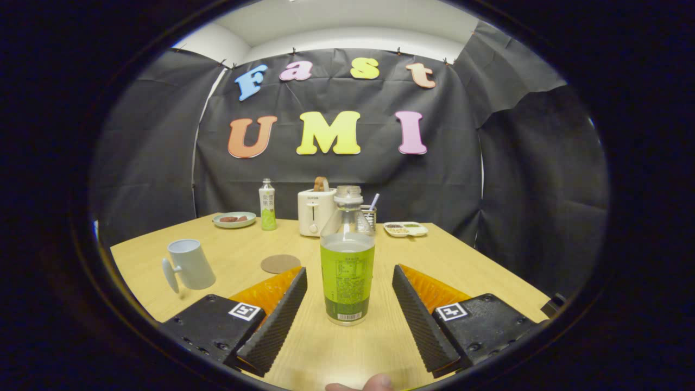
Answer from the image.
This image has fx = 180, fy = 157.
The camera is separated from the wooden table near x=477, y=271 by 28.3 cm.
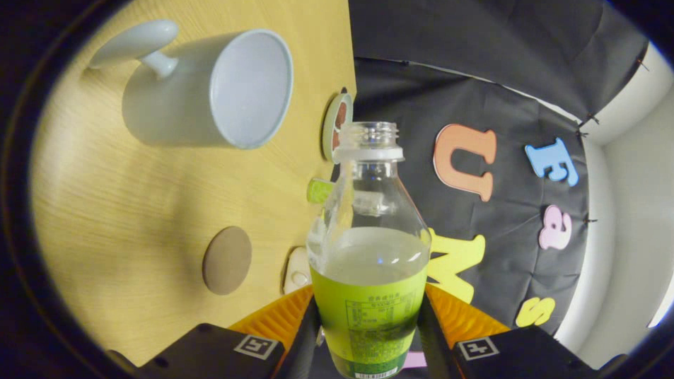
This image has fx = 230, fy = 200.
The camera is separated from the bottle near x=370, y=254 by 9.3 cm.
